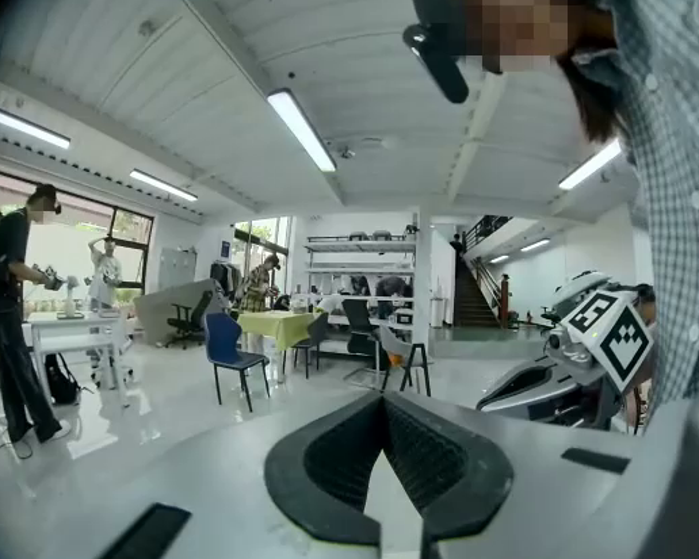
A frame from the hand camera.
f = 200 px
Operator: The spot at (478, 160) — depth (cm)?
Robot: about 222.2 centimeters
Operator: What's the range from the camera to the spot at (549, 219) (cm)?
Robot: about 278.9 centimeters
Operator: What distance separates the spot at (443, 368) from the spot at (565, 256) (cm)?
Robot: about 407.7 centimeters
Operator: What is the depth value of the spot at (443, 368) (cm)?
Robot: about 257.6 centimeters
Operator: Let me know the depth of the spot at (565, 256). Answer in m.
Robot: about 3.189 meters
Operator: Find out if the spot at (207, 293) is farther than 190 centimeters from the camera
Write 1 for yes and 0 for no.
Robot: 1
